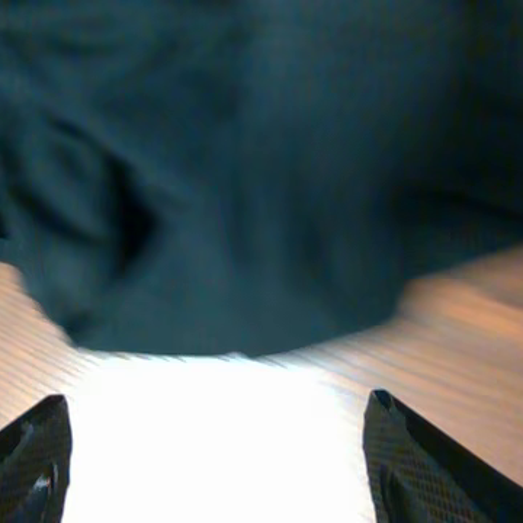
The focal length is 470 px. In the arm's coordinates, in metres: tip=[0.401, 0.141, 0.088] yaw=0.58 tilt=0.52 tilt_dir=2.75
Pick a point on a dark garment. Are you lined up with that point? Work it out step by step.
Dark garment: at (233, 160)
Spot straight below the gripper: (291, 346)
Offset right in the image ≈ -0.023 m
Offset up in the image ≈ 0.075 m
Image right, in the arm's axes = (cos(yaw), sin(yaw)) = (cos(0.58), sin(0.58)) = (0.836, 0.548)
Image up, in the arm's axes = (-sin(yaw), cos(yaw)) = (-0.548, 0.836)
Move = offset right × image right + offset up × image up = -0.023 × (0.836, 0.548) + 0.075 × (-0.548, 0.836) = (-0.060, 0.050) m
Target = tip + move = (0.401, 0.141) + (-0.060, 0.050) = (0.341, 0.191) m
Length of the move = √((-0.060)² + 0.050²) = 0.078 m
Lined up (within 0.02 m)? 0.078 ≥ 0.02, so no
